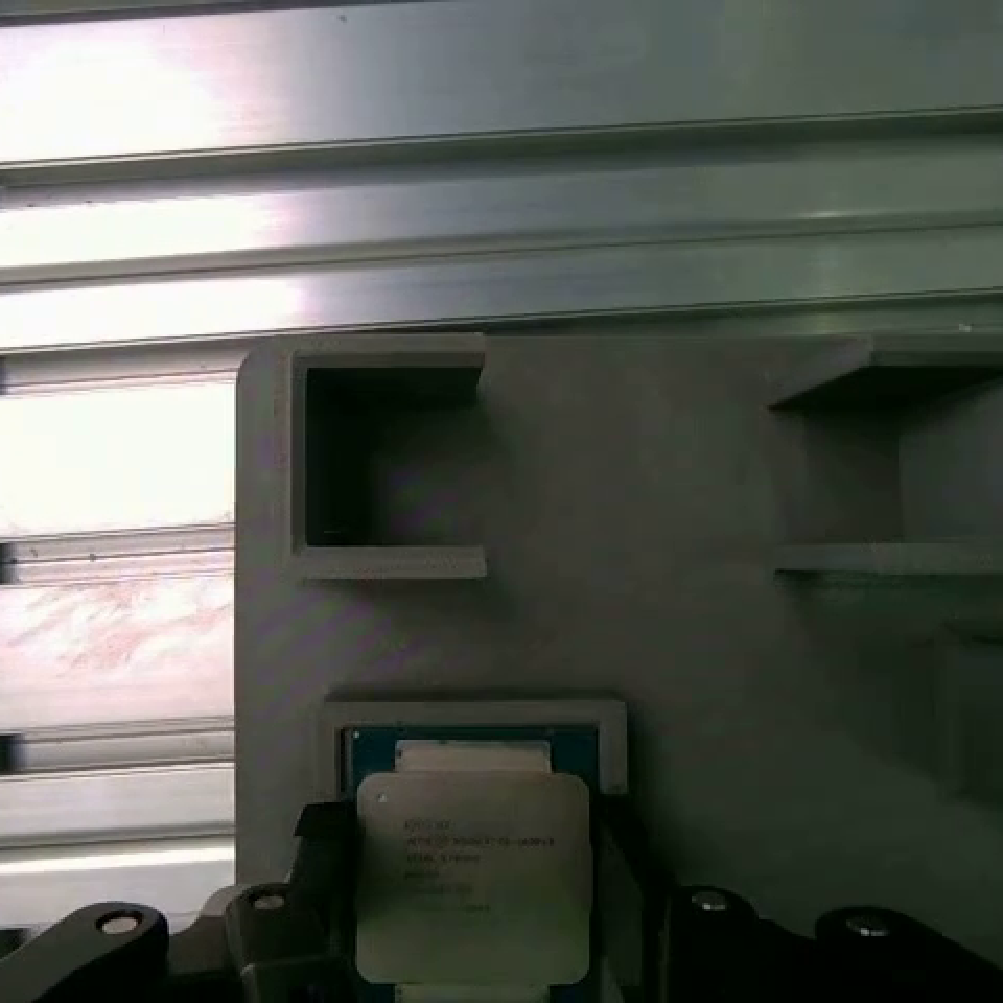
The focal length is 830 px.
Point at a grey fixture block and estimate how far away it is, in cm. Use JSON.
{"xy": [932, 448], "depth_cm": 15.6}
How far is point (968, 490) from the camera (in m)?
0.15
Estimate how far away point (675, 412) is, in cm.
16.9
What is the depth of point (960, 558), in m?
0.13
